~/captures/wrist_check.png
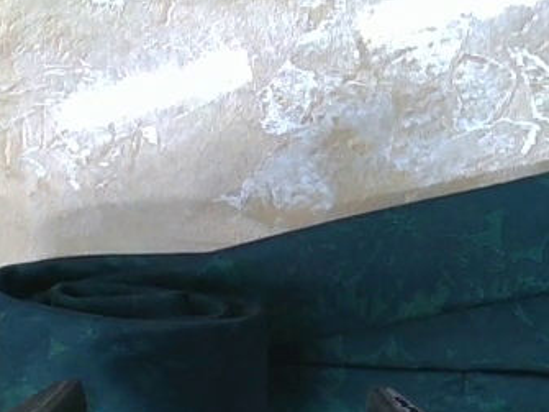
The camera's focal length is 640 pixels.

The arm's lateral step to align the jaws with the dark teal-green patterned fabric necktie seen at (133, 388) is 0.022 m to the left.
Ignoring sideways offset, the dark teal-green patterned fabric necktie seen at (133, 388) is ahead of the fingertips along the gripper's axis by 0.007 m.
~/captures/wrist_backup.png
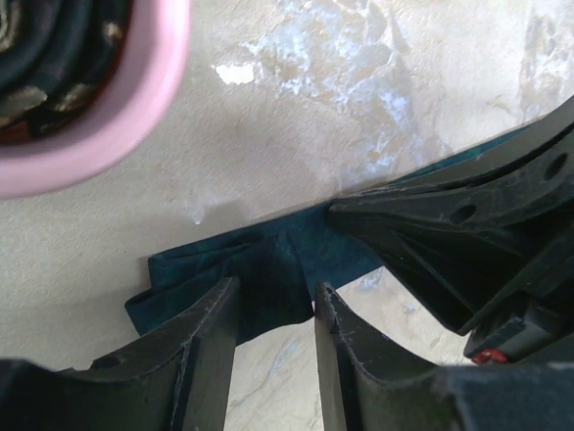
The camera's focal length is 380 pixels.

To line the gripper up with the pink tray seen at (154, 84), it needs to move 0.015 m to the left.
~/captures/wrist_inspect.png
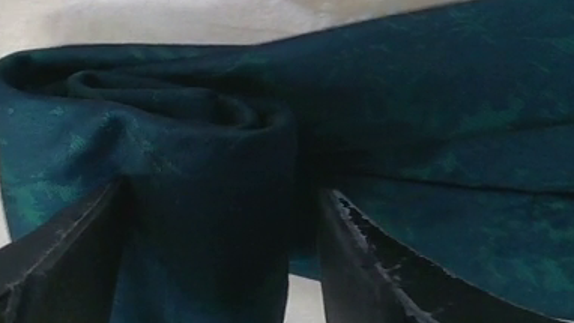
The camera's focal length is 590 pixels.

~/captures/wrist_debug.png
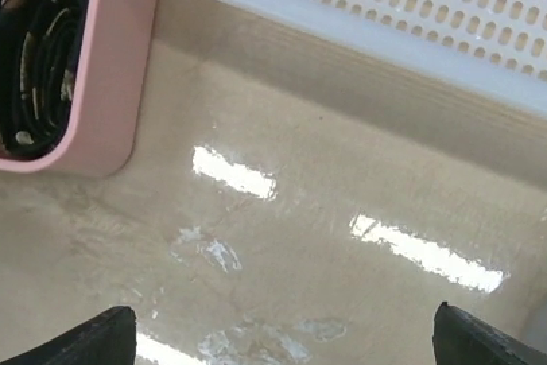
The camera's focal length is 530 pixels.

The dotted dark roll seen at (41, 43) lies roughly 0.225 m from the fingertips.
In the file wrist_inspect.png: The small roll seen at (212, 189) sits 0.021 m from the gripper's fingertips.
